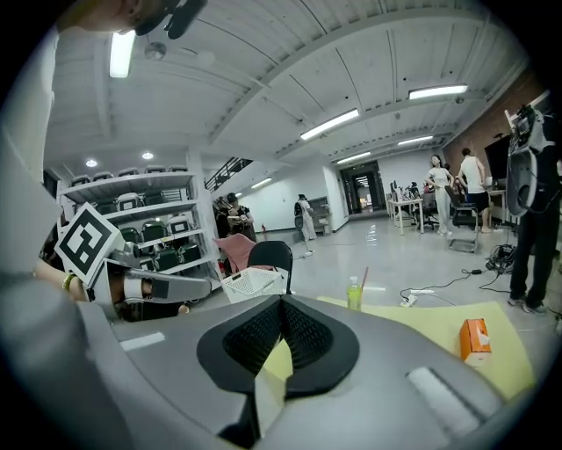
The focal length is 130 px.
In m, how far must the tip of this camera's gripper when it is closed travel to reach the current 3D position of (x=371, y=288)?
1.583

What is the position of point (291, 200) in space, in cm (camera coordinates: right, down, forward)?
(36.8, -108.8, 501.2)

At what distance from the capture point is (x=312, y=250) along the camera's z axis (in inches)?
121.45

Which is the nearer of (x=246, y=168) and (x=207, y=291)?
(x=207, y=291)

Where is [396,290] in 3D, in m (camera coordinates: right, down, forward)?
(1.163, 0.620, 1.022)

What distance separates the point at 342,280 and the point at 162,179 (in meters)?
2.755

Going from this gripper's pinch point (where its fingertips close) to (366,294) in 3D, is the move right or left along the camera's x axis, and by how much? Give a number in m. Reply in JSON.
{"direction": "right", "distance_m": 0.876}

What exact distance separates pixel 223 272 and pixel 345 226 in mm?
4569

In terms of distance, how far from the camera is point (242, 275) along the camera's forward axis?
0.928m

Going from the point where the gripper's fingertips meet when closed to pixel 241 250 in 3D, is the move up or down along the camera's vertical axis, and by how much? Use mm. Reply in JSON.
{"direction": "down", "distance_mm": 206}

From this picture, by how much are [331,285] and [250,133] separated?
3244mm

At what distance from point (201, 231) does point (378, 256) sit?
2.704m

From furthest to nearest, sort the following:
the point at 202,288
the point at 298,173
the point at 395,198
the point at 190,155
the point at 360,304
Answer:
the point at 298,173 → the point at 395,198 → the point at 190,155 → the point at 360,304 → the point at 202,288

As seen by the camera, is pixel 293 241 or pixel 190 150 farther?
pixel 293 241

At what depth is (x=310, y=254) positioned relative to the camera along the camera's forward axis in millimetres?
2764

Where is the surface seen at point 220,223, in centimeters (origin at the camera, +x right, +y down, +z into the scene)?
(-190.8, -17.4, 396.0)

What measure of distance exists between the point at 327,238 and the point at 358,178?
10.553ft

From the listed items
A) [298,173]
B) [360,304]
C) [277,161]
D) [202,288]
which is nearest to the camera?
[202,288]

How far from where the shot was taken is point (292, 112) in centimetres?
203.0

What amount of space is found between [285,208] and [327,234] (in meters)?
1.942

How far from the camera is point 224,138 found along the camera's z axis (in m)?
2.435

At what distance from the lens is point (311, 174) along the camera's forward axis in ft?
14.329

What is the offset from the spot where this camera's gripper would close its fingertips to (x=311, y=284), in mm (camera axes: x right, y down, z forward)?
(399, 672, 1547)

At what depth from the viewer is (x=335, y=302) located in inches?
25.22

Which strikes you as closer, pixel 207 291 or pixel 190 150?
pixel 207 291

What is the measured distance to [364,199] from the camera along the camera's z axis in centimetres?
493.0

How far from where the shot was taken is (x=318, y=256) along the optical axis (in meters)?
2.592
